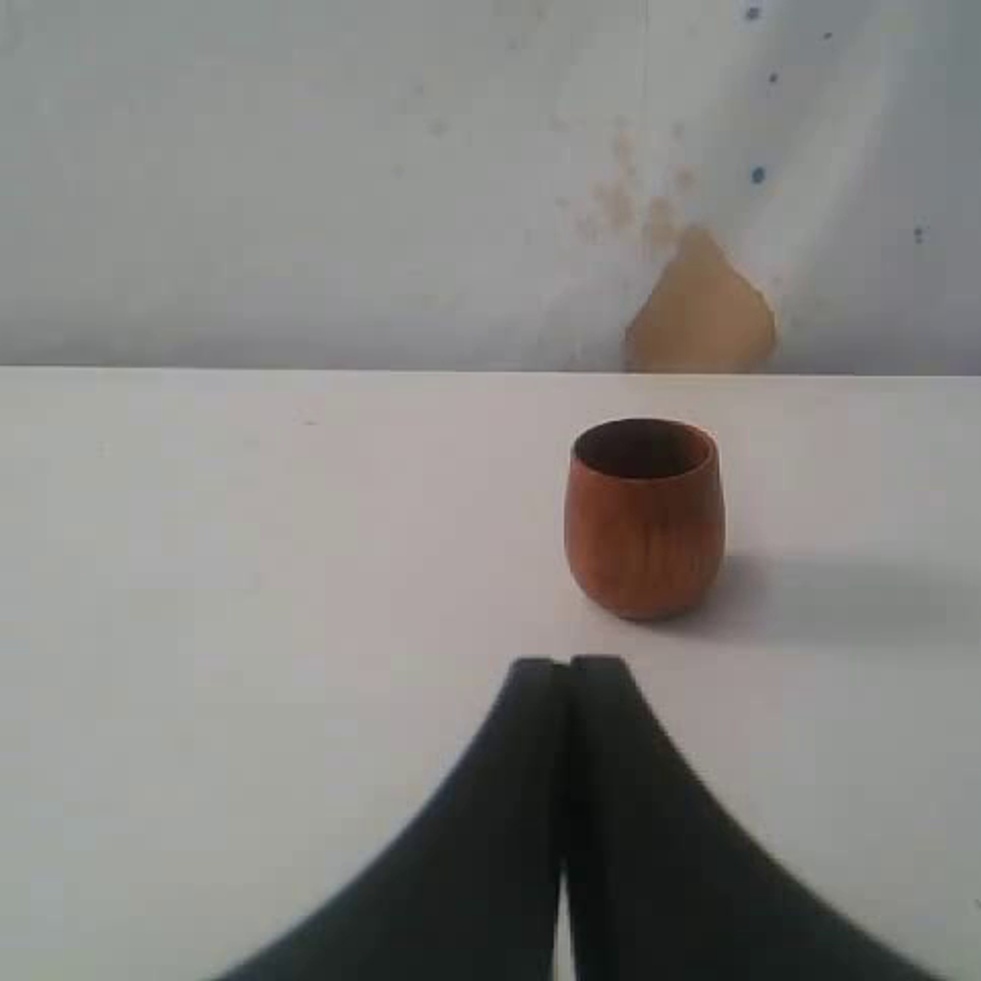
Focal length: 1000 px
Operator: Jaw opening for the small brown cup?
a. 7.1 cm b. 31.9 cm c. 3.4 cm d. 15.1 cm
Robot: a. 7.1 cm
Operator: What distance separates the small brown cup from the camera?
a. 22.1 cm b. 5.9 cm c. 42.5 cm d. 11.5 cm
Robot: c. 42.5 cm
